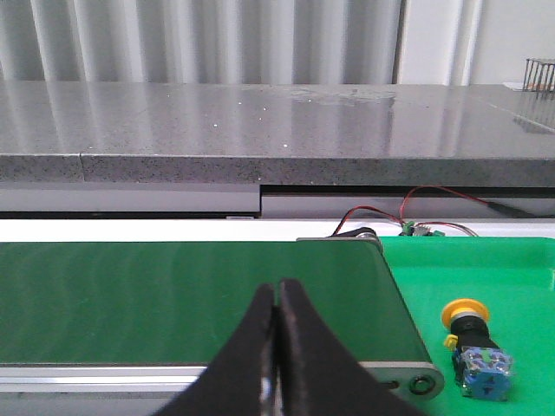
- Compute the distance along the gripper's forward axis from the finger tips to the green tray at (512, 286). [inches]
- 11 in
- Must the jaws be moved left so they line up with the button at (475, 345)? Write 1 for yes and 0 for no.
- 0
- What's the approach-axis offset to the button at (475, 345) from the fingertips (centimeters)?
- 17 cm
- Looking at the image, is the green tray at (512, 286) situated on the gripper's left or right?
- Right
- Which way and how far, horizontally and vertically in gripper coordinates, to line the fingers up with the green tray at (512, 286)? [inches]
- Right 9 in, down 7 in
